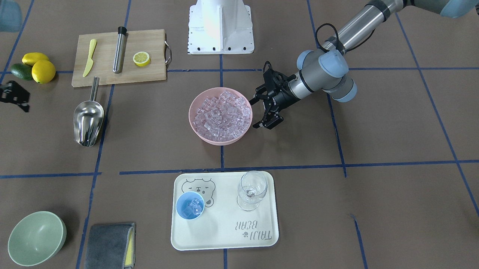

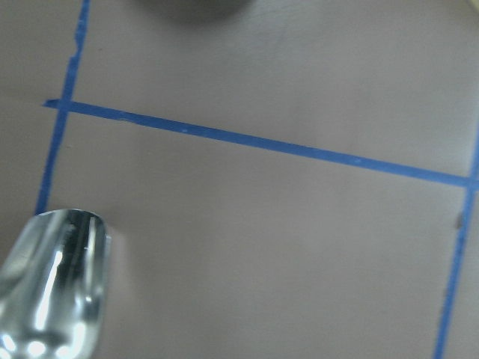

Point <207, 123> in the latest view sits 33 cm from the camera.
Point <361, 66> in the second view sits 34 cm from the camera.
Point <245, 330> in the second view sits 33 cm from the camera.
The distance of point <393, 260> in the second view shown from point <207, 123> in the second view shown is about 23 cm.
